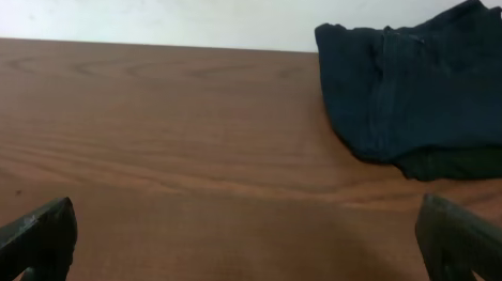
The sideways correction needed to align the end effector with the cloth at (464, 81) is 25.3 cm to the right.
The forward offset of the cloth at (464, 81) from the gripper's fingertips along the tool axis is 30.0 cm.
